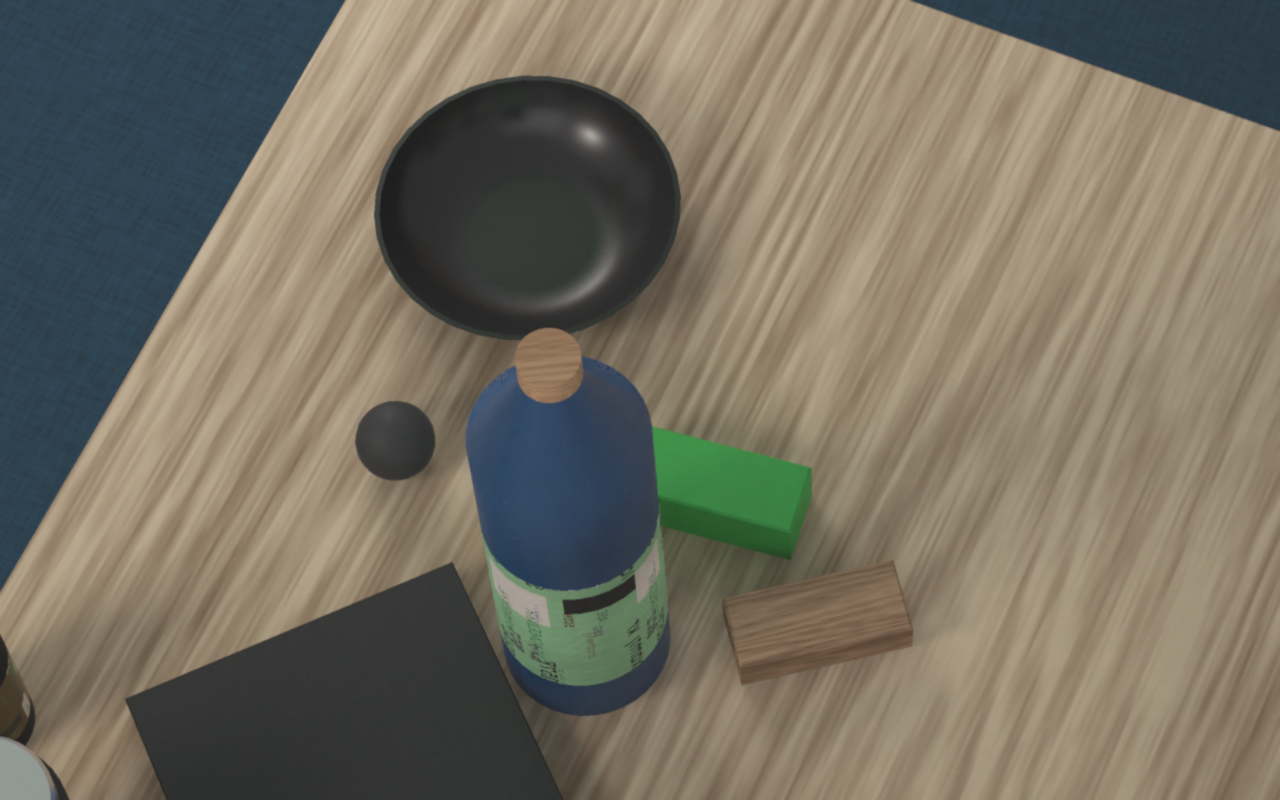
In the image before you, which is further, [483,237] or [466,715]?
[483,237]

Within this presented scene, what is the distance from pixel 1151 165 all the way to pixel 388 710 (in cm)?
52.8

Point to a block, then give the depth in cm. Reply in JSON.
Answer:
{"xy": [730, 493], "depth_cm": 195.6}

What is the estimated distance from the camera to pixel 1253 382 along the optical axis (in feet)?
6.604

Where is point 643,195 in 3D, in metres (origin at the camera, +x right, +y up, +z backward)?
(0.002, 0.113, -2.065)

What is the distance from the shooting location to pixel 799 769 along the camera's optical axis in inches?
75.62

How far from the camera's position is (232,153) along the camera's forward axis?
290.4 cm

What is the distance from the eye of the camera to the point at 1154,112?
2.094m

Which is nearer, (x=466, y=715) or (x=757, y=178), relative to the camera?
(x=466, y=715)

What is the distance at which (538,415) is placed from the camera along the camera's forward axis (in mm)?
1702

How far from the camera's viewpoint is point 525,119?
2.090 metres

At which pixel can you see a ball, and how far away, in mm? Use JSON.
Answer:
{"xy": [395, 440], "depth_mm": 1973}

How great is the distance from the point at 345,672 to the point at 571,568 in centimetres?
20.4

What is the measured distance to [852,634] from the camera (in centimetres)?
192.8

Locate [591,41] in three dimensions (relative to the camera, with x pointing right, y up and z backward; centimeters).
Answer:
(-2.8, 20.4, -213.2)

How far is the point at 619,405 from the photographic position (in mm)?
1730

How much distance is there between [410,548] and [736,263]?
0.244 meters

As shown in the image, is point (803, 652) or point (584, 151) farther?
point (584, 151)

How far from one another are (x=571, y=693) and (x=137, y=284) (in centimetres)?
102.9
